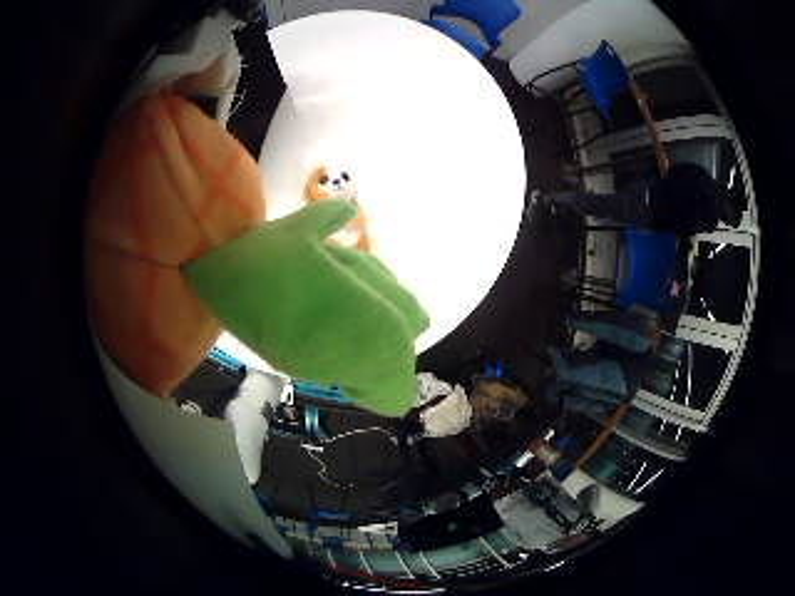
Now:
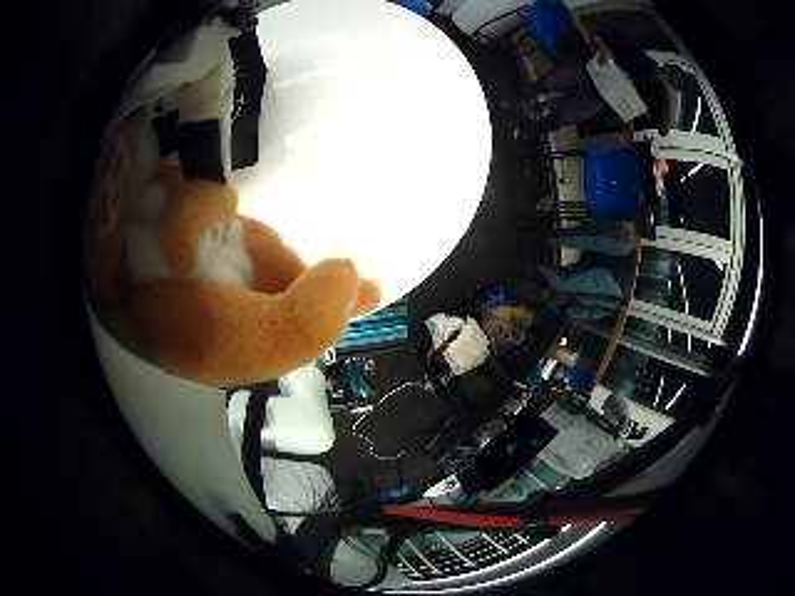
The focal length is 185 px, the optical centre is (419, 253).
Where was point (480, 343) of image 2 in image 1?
[462, 414]
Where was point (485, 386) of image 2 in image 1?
[459, 451]
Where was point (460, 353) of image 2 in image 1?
[438, 418]
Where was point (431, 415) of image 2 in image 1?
[391, 463]
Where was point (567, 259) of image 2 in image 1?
[580, 343]
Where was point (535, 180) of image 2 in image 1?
[565, 246]
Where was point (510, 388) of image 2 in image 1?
[476, 470]
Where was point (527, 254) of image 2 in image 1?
[540, 326]
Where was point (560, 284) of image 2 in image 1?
[564, 372]
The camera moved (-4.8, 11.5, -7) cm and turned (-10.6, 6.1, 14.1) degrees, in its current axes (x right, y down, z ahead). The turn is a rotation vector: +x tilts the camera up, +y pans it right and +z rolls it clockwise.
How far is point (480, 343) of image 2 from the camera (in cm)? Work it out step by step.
Same point in image 1: (462, 414)
Lens distortion: too large to triangulate
Depth by eye ≈ 123.2 cm
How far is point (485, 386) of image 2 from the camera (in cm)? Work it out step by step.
Same point in image 1: (459, 451)
Lens distortion: too large to triangulate
Depth by eye ≈ 149.1 cm
